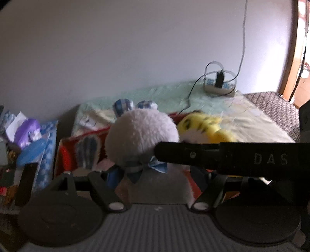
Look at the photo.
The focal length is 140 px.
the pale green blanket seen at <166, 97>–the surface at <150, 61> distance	17.4 cm
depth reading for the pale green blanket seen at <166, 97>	59.3 cm
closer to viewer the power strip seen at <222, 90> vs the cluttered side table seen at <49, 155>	the cluttered side table
